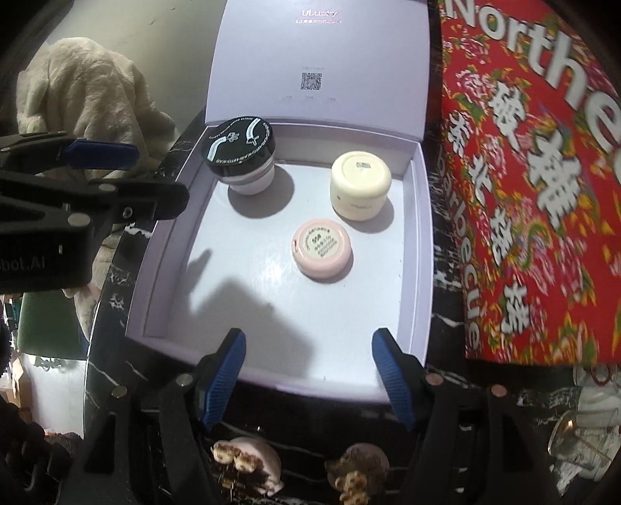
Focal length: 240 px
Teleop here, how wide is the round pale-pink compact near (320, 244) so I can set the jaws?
Approximately 0.048 m.
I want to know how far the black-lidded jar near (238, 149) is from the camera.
Approximately 0.176 m.
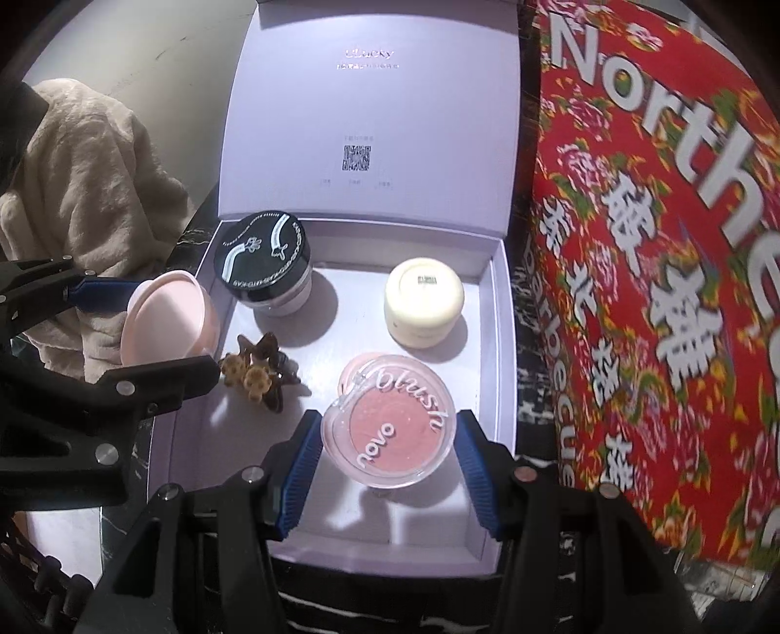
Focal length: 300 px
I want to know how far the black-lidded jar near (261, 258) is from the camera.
Approximately 0.174 m.
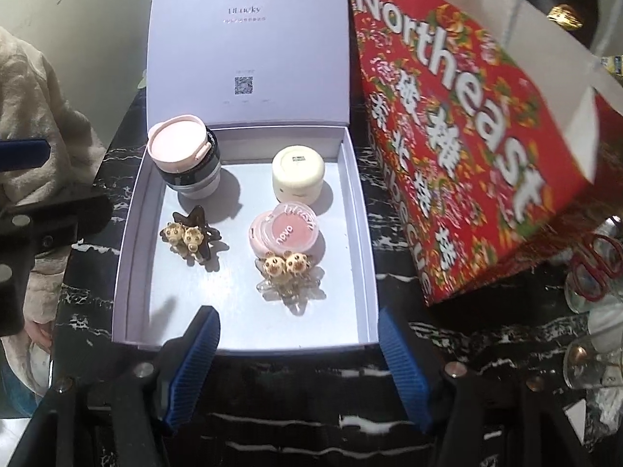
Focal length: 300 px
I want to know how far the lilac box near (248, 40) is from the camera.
Approximately 0.261 m.
